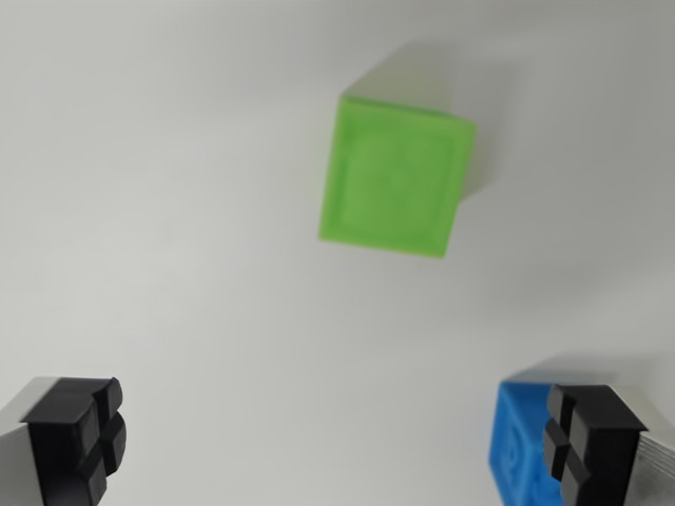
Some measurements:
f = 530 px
[request] Would the green cube seen at column 399, row 158 have a smaller row number than the blue plastic cube seen at column 523, row 480 in an image array where row 0 is the top? Return JSON.
[reply] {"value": "yes"}
[request] Dragging a cursor across the photo from the right edge to the left edge, which would it pass first, the green cube seen at column 399, row 158 or the blue plastic cube seen at column 523, row 480? Return JSON.
[reply] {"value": "the blue plastic cube"}
[request] Would a robot that believes the green cube seen at column 399, row 158 is further left than the blue plastic cube seen at column 523, row 480 in this view be mistaken? Return JSON.
[reply] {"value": "no"}
